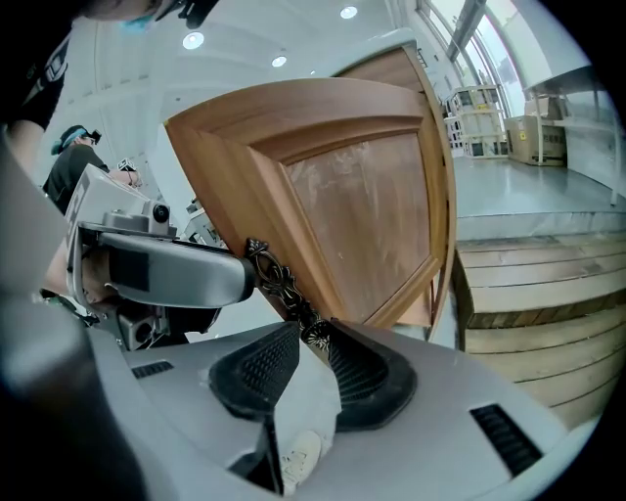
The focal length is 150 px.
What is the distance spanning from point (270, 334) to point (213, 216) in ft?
0.26

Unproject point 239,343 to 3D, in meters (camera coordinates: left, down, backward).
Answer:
(0.037, 0.047, -0.062)

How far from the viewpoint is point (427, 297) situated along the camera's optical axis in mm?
423

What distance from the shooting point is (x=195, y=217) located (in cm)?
85.8

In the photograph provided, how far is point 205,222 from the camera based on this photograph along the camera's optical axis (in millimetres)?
916

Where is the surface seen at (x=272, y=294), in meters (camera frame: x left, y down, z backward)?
(0.029, 0.033, -0.103)

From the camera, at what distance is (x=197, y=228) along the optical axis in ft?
2.89

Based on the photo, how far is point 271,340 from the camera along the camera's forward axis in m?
0.07

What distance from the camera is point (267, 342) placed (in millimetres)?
71

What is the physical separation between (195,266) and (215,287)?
0.01 metres

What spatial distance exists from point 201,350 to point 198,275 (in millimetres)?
36

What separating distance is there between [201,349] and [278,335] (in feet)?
0.14

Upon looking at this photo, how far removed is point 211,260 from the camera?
0.06m

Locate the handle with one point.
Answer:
[276,277]

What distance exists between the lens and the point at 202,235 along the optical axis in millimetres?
920
